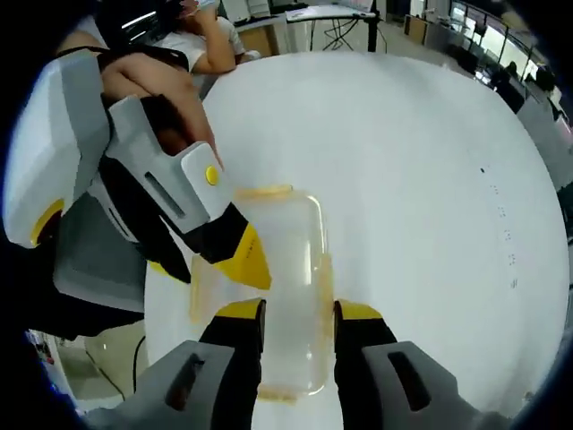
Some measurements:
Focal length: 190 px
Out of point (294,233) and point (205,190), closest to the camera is point (205,190).
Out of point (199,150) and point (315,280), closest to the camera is point (199,150).
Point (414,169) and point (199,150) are 10.7 inches apart.
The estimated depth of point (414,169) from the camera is 8.9 inches.
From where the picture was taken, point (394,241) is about 7.8 inches away.
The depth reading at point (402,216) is 8.1 inches.
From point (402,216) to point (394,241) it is 1.4 inches.
